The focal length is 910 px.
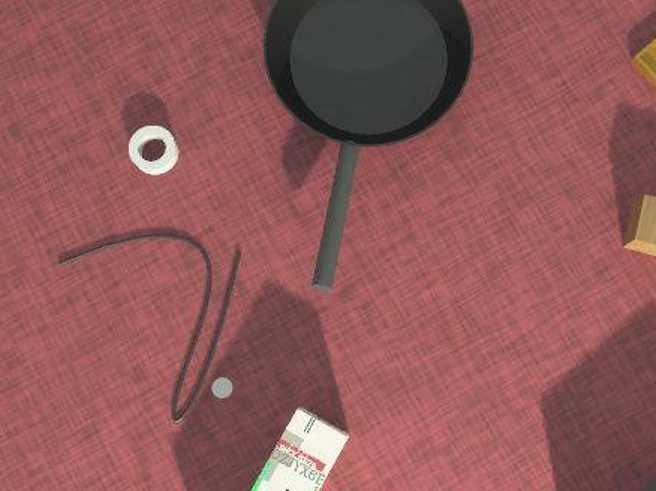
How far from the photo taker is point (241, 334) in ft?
3.397

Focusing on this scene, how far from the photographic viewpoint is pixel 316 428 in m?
0.947

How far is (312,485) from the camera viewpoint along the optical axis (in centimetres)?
93.8

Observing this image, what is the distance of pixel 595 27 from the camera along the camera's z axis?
107.6 cm

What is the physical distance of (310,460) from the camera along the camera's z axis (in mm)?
942

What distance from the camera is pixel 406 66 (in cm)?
107.5

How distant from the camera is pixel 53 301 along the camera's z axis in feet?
3.454
